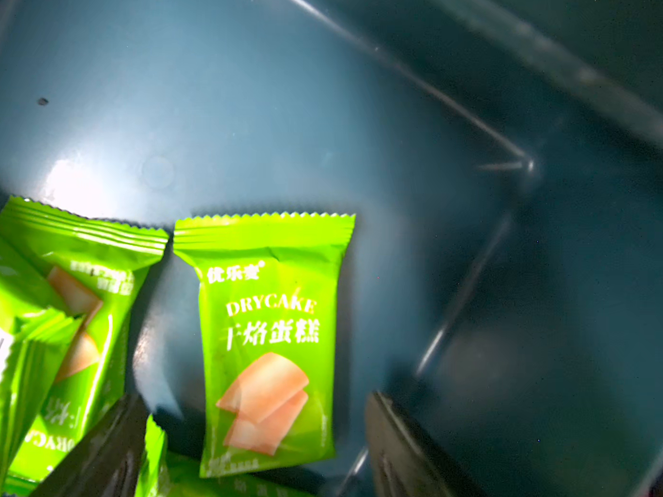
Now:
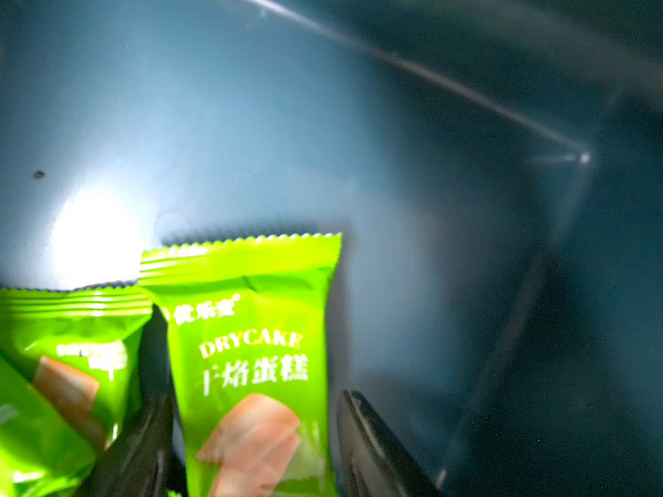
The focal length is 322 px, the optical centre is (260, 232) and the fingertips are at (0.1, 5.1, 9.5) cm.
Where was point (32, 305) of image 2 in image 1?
[52, 221]
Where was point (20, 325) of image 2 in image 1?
[38, 234]
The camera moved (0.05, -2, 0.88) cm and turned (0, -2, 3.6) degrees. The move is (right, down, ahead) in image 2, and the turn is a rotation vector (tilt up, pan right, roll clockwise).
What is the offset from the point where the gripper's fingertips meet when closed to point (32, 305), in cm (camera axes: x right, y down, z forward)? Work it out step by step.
In image 1: (52, 221)
Lens distortion: small, but non-square pixels can throw off triangulation
Depth by eye ≈ 9.9 cm
Right of the camera ≈ -7.0 cm
Down from the camera ≈ 2.1 cm
Offset = (right, down, depth) − fingertips = (-7.0, 2.1, 9.9) − (0.1, 5.1, 9.5) = (-7.1, -3.0, 0.4) cm
Is that point where the fingertips would close? no
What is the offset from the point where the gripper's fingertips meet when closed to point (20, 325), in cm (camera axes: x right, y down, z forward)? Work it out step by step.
In image 1: (38, 234)
Lens distortion: small, but non-square pixels can throw off triangulation
Depth by eye ≈ 9.7 cm
Right of the camera ≈ -7.3 cm
Down from the camera ≈ 2.6 cm
Offset = (right, down, depth) − fingertips = (-7.3, 2.6, 9.7) − (0.1, 5.1, 9.5) = (-7.4, -2.5, 0.2) cm
Is that point where the fingertips would close? no
